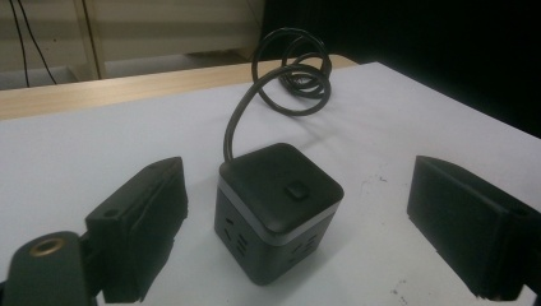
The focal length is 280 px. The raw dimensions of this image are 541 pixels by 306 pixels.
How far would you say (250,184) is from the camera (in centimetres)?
15.6

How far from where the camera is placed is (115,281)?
0.06 m

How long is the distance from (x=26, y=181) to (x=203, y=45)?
1.52 metres

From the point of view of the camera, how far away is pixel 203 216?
0.20m

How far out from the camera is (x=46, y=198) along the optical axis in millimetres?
191

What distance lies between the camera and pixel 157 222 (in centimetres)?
7.1

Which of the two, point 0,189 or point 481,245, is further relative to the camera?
point 0,189

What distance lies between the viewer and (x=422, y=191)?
91 mm

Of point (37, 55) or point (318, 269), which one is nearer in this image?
point (318, 269)

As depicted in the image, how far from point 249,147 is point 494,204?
22.3cm

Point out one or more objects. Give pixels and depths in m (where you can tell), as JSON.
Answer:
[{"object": "cube", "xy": [274, 211], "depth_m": 0.144}, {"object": "loose coil", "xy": [296, 72]}]

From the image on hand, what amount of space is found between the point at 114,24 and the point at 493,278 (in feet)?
4.95

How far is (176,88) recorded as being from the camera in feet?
1.24

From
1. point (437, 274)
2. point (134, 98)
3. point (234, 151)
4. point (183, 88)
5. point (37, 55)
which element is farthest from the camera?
point (37, 55)

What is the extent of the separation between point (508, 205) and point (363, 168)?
0.22m

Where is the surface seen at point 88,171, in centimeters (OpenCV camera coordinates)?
(-14.3, 1.4, 21.6)

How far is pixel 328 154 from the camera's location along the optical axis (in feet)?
0.95

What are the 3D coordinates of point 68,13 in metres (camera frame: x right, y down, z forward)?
(-0.809, -0.560, 1.097)
